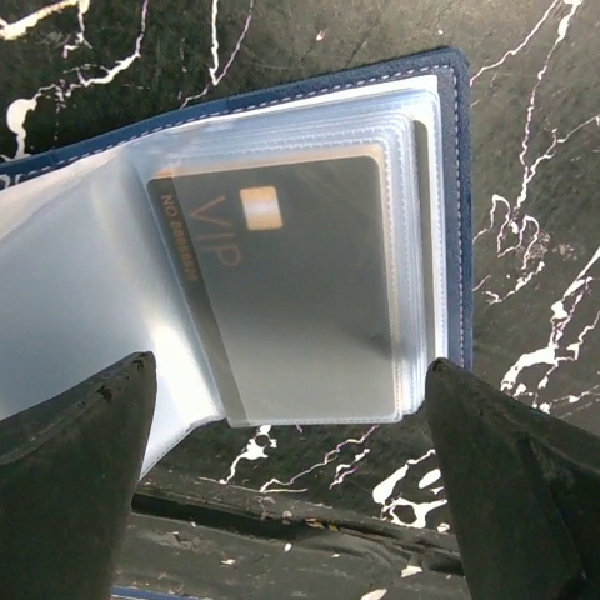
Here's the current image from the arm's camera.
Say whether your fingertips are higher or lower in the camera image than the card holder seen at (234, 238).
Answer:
In the camera image, the fingertips appear lower than the card holder seen at (234, 238).
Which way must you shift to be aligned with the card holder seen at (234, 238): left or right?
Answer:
Hmm, left.
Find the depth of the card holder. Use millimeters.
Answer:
About 131 millimetres from the camera.
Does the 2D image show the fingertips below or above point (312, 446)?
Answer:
In the 2D image, the fingertips are above point (312, 446).
